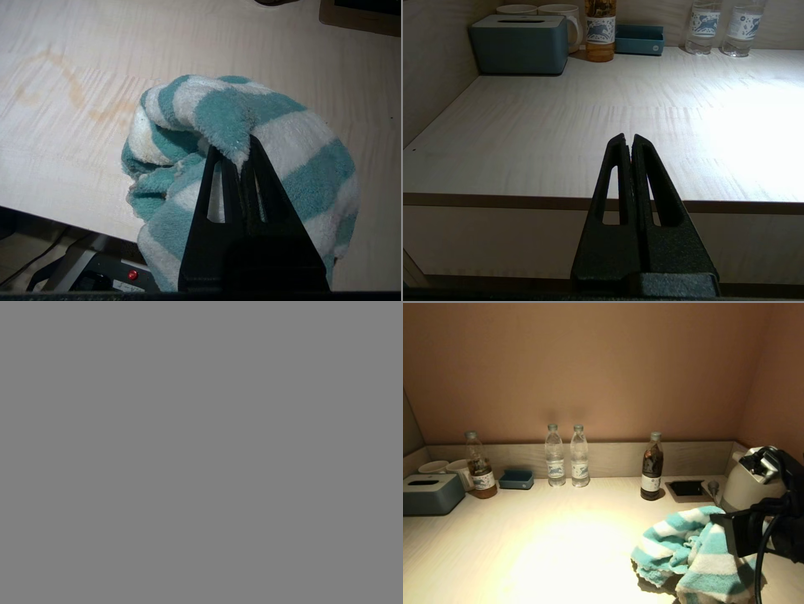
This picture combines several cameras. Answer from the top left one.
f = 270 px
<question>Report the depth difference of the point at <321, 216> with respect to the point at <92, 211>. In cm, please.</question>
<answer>Around -19.5 cm.</answer>
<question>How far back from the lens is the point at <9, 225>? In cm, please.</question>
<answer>Around 110.0 cm.</answer>
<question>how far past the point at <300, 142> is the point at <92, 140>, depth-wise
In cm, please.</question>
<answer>Around 21.4 cm.</answer>
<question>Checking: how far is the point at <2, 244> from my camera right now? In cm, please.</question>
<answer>Around 111.6 cm.</answer>
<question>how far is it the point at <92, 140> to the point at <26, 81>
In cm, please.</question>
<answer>Around 13.9 cm.</answer>
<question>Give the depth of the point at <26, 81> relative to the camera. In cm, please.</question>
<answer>Around 38.3 cm.</answer>
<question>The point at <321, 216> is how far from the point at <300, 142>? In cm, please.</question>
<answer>Around 3.6 cm.</answer>
